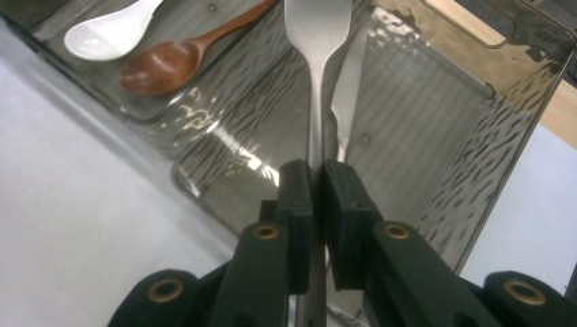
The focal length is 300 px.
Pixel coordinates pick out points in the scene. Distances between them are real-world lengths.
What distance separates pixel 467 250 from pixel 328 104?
150mm

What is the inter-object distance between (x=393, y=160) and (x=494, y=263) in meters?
0.12

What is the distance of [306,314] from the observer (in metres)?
0.09

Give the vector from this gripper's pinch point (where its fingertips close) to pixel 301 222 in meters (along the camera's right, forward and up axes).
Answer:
(-0.006, -0.041, -0.008)

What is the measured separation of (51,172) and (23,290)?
8.0 cm

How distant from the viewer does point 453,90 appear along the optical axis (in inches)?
11.03

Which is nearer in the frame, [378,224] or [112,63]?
[378,224]

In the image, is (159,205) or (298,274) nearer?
(298,274)

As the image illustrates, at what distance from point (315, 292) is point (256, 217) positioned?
0.14m

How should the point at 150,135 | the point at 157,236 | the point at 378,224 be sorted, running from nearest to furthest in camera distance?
the point at 378,224
the point at 150,135
the point at 157,236

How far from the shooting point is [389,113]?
0.27 m

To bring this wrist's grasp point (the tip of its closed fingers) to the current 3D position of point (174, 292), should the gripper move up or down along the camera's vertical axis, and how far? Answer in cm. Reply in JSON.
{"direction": "down", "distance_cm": 1.8}

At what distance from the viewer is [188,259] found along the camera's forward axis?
211 millimetres

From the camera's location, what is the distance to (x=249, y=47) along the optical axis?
0.20 m

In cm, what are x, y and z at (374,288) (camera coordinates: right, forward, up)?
(2.0, 6.8, -2.9)

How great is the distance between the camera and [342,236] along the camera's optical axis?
0.07 m

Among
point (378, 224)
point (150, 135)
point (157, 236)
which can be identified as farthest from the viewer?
point (157, 236)

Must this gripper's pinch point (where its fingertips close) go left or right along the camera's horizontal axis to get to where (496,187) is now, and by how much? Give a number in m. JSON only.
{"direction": "right", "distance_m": 0.115}

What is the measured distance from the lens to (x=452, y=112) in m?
0.27

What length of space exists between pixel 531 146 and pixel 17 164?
430mm

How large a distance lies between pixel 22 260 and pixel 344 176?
0.761ft

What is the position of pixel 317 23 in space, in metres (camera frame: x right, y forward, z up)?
(0.012, 0.121, 0.057)

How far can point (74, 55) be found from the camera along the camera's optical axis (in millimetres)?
212

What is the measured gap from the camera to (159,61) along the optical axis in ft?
0.72

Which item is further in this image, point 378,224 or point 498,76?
point 498,76

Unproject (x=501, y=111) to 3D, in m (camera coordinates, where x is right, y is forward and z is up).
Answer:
(0.178, 0.245, 0.044)

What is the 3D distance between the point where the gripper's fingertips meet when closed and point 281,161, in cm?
12.6
